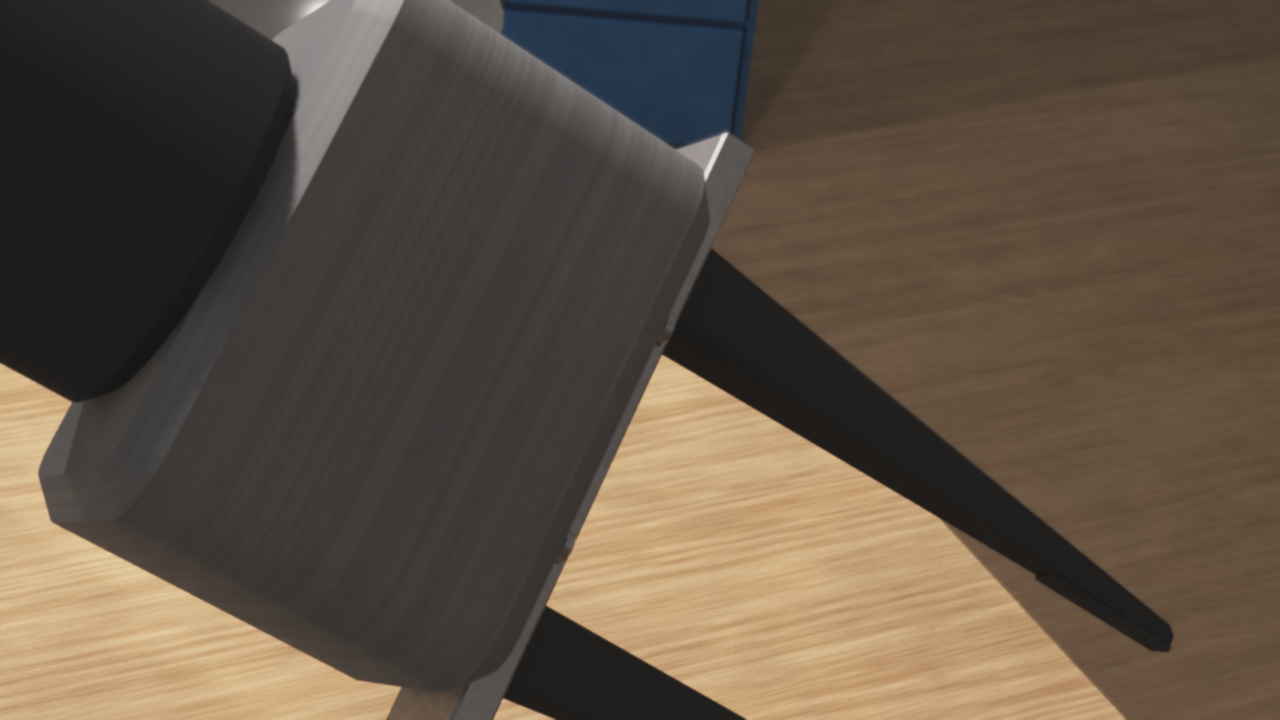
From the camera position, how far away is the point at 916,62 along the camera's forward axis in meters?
3.12

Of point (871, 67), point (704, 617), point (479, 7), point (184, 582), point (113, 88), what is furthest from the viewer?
point (871, 67)

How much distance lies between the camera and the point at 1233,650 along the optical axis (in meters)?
2.07

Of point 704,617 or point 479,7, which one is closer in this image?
point 704,617

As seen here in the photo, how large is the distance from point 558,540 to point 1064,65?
9.666 feet

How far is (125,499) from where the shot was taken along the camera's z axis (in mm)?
280

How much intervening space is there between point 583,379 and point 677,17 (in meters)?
2.46

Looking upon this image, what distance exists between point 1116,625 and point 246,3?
57.7 centimetres

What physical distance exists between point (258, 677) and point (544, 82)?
0.30 meters

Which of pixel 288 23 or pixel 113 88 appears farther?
pixel 288 23

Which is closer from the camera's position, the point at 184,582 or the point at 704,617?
the point at 184,582

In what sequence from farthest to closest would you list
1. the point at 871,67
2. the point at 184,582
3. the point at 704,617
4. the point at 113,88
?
the point at 871,67 > the point at 704,617 > the point at 184,582 > the point at 113,88

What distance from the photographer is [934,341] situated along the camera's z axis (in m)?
2.49

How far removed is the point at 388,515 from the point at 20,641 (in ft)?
1.02

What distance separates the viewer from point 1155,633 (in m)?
0.38

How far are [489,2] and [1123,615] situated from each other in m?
0.51

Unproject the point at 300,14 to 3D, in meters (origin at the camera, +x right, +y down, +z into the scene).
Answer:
(-0.131, -0.133, 0.874)

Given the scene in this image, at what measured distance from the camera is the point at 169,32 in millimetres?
285

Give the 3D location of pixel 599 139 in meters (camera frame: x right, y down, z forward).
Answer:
(-0.006, -0.030, 0.308)

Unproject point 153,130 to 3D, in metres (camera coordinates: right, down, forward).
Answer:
(-0.060, -0.028, 0.279)

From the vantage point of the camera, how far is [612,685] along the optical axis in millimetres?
322

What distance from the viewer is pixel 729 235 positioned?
2.65 metres

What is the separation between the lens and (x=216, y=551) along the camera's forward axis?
0.28m
